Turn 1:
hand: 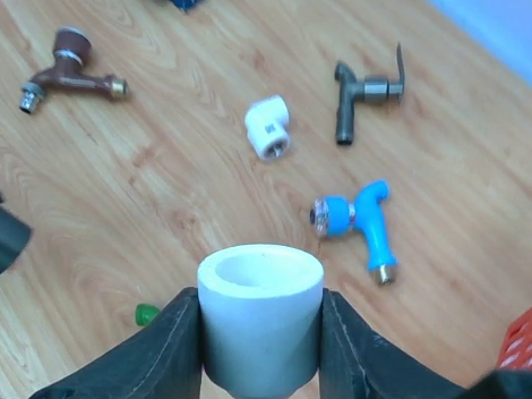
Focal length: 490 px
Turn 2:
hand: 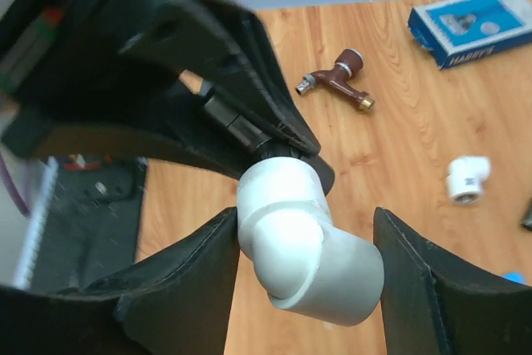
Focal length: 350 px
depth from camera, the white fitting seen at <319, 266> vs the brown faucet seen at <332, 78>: closer
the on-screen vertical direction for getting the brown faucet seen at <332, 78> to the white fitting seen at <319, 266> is down
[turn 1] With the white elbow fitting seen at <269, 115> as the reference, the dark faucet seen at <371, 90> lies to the right in the picture.
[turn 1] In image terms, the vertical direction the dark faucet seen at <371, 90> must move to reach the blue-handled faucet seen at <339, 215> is down.
